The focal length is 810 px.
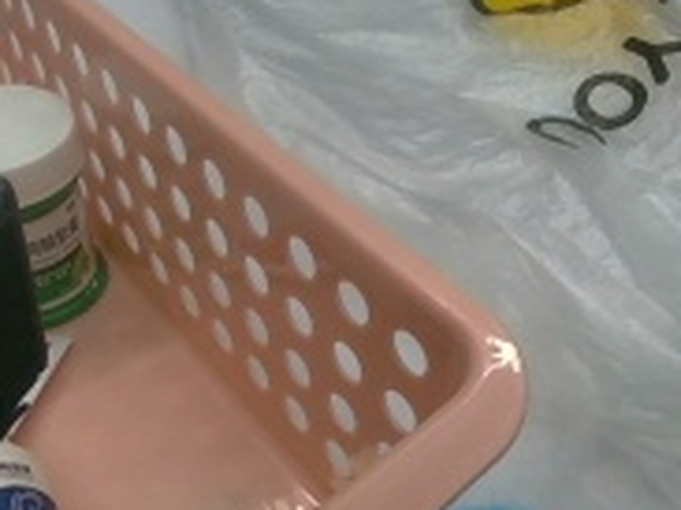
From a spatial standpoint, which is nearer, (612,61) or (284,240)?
(284,240)

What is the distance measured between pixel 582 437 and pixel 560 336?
34 millimetres

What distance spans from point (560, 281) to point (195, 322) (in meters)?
0.11

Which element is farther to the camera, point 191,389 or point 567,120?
point 567,120

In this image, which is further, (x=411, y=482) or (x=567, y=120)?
(x=567, y=120)

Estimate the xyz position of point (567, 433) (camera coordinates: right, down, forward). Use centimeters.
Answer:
(5.9, 4.6, 20.5)

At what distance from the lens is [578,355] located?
224 millimetres

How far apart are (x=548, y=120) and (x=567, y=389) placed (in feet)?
0.43

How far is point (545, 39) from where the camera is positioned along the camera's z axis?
0.35 meters

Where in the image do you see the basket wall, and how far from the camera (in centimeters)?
(321,273), 15.0 centimeters

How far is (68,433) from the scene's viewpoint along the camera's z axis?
20.3 cm

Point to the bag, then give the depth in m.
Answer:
(653, 184), 0.282 m

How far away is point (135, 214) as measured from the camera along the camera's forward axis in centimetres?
21.4

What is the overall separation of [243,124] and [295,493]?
88mm

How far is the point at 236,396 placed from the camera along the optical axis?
0.21m

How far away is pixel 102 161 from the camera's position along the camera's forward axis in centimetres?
21.9

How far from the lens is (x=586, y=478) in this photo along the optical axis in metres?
0.20

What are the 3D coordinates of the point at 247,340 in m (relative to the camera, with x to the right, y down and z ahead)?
(-0.021, 0.020, 0.188)

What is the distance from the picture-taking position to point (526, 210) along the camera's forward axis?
270 mm
